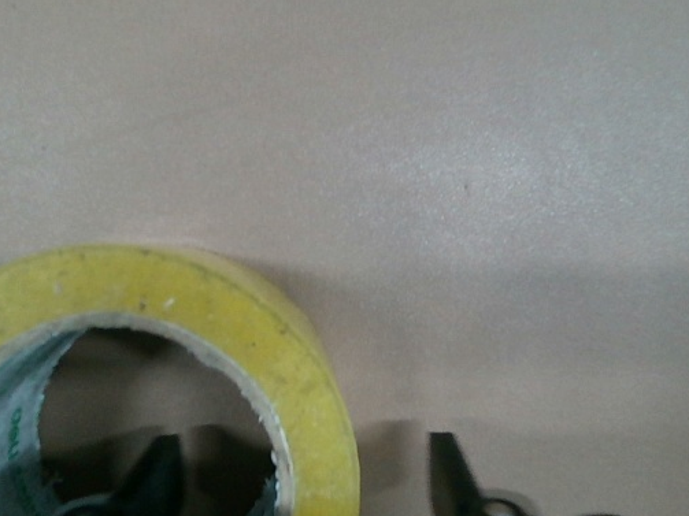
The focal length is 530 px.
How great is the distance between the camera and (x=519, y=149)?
0.161m

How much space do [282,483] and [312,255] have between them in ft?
0.216

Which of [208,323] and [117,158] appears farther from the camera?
[117,158]

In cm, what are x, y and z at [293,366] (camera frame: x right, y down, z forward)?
(-1.0, 2.2, 10.7)

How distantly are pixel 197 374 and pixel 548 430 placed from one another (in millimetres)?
107

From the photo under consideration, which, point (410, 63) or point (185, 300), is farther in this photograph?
point (410, 63)

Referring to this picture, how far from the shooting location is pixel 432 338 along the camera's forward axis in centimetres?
15.8

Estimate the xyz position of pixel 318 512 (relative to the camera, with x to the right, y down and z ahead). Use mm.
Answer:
(-5, 53, 110)

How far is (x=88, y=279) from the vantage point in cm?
10.2

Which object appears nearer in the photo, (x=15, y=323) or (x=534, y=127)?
(x=15, y=323)

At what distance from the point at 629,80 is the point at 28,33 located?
178 millimetres

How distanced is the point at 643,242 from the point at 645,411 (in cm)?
5.3

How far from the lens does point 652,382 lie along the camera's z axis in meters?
0.165

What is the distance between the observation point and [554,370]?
162mm

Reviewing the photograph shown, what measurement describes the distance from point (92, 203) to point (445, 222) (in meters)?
0.102

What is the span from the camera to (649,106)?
0.165 m

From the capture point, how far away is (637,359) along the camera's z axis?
0.165 m

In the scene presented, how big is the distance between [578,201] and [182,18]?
0.129 m

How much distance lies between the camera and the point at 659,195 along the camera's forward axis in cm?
16.5

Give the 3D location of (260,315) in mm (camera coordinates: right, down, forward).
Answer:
(-17, 12, 106)

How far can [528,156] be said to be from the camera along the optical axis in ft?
0.528
